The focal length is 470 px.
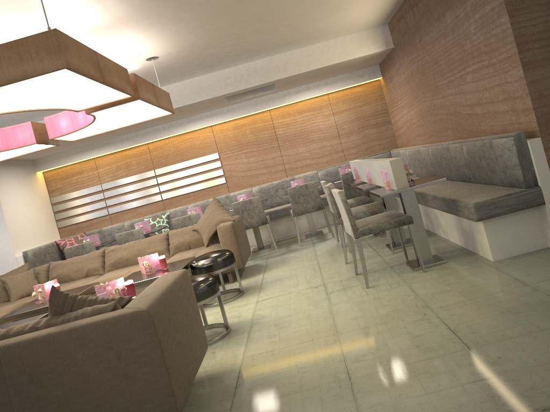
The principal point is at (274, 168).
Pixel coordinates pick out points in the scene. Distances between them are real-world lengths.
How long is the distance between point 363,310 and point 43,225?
5.92 meters

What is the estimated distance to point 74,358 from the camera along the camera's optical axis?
2041 mm

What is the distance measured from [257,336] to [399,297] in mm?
987

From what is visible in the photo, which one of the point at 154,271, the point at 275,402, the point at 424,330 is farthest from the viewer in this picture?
the point at 154,271

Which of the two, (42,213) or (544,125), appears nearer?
(544,125)

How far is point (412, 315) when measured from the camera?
9.26 feet

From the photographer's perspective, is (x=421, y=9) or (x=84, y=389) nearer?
(x=84, y=389)

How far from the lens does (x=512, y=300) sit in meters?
2.65

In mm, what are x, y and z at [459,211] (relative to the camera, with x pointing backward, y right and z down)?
(-3592, 1396, 325)

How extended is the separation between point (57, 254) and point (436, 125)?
18.7ft

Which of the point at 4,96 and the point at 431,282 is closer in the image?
the point at 4,96

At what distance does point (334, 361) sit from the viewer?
8.13 ft

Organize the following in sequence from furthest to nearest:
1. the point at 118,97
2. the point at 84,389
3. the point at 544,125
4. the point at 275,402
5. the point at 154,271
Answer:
the point at 154,271 > the point at 118,97 > the point at 544,125 > the point at 275,402 > the point at 84,389

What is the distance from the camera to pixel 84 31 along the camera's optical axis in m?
3.77

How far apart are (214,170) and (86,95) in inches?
170

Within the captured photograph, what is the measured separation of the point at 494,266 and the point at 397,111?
398 cm

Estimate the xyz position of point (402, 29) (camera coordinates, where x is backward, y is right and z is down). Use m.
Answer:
(-5.71, 1.53, -1.67)

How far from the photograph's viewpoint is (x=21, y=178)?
23.2 feet

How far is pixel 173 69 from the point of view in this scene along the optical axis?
222 inches

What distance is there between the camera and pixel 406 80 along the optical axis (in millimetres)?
6075

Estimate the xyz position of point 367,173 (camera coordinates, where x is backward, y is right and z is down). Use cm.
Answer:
(-471, 92, 4)

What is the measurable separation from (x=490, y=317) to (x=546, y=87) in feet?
5.61

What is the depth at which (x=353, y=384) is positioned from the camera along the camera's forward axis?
2.19 m
